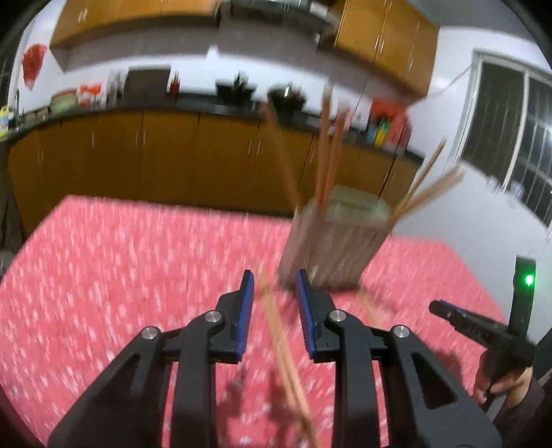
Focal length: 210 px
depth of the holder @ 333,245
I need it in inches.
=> 10.2 inches
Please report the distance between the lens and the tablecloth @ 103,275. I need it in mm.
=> 226 millimeters
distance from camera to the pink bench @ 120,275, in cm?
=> 24.0 centimeters
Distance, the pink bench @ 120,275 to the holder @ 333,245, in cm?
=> 30.0 centimeters
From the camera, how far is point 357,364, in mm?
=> 53 millimeters
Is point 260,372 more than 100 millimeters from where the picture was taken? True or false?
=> true
